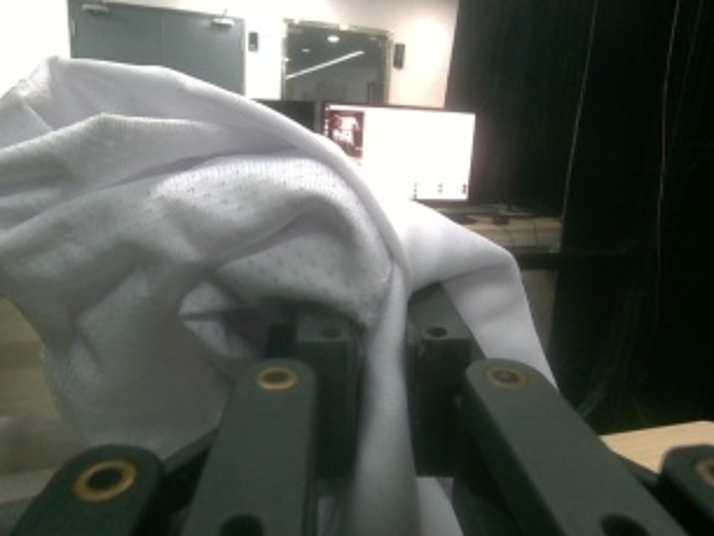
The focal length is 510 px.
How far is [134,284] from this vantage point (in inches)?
3.81

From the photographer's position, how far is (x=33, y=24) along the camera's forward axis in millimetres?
3393

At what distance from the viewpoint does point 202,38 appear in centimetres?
393.8

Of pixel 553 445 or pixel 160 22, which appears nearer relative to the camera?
pixel 553 445

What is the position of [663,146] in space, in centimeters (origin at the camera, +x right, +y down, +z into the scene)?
(80.6, -32.2, 140.8)

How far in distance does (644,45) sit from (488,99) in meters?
0.67

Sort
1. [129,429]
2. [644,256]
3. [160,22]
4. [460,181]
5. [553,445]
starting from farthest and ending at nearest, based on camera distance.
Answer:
[160,22], [460,181], [644,256], [129,429], [553,445]

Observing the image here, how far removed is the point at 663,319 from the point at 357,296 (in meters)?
1.73

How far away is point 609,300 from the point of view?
157.7cm

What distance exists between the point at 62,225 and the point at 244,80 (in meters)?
4.44

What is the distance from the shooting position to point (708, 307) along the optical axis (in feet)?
4.83

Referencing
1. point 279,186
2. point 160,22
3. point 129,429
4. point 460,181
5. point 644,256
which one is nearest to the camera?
point 279,186

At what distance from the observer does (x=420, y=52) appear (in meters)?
4.77

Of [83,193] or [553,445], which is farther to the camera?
[83,193]

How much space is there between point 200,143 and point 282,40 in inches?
182.26

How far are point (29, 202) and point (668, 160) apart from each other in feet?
5.25

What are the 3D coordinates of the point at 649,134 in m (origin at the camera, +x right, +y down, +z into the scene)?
(0.775, -0.356, 1.416)

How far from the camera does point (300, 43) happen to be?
4.36m

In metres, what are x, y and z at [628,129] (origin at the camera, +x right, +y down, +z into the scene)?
(0.720, -0.369, 1.414)

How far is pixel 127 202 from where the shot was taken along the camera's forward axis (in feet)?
0.30

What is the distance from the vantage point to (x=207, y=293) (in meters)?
0.10

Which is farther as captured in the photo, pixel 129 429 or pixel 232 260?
pixel 129 429

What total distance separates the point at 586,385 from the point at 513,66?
44.00 inches
